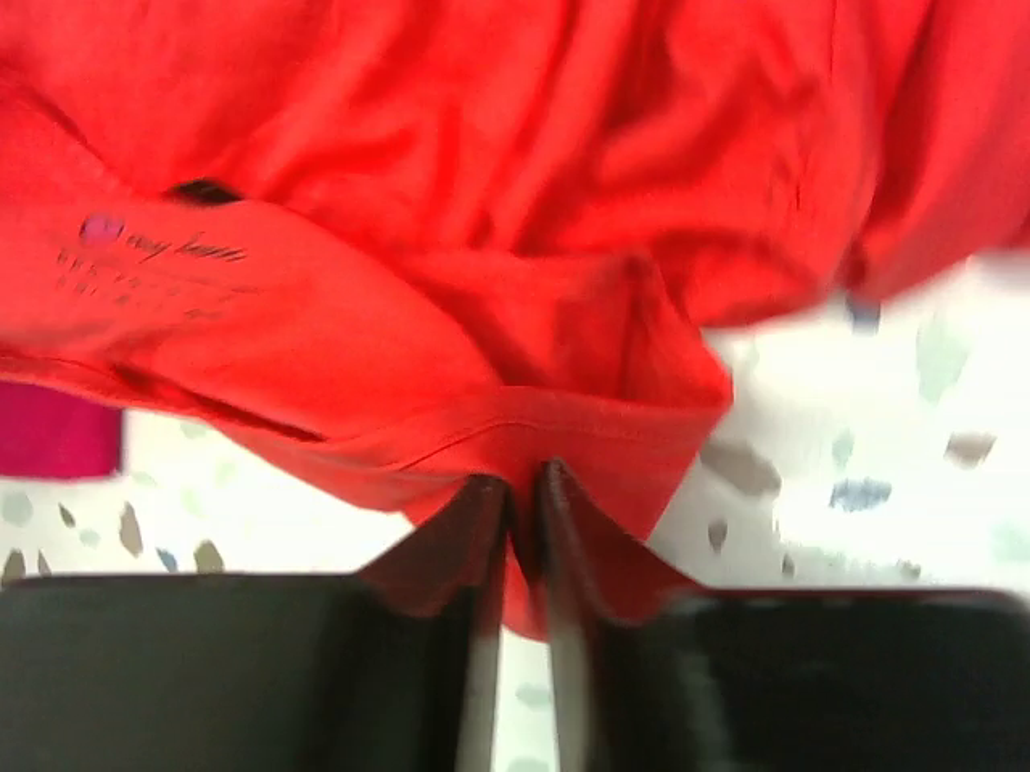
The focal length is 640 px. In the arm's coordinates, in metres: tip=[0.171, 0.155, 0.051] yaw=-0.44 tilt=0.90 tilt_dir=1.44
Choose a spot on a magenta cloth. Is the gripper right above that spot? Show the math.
Magenta cloth: pixel (58, 435)
Spot straight below the gripper: (521, 471)
Error right in the picture ≈ -0.203 m
Error up in the picture ≈ -0.001 m
Picture right, in the arm's axes = (cos(yaw), sin(yaw)) = (cos(-0.44), sin(-0.44)) = (0.905, -0.426)
Picture up, in the arm's axes = (-sin(yaw), cos(yaw)) = (0.426, 0.905)
Move = error right · picture right + error up · picture up = -0.203 · (0.905, -0.426) + (-0.001) · (0.426, 0.905) = (-0.184, 0.086) m
Goal = tip + move = (0.171, 0.155) + (-0.184, 0.086) = (-0.013, 0.241) m
Length of the move = √((-0.184)² + 0.086²) = 0.203 m
Lined up (within 0.02 m)? 0.203 ≥ 0.02, so no
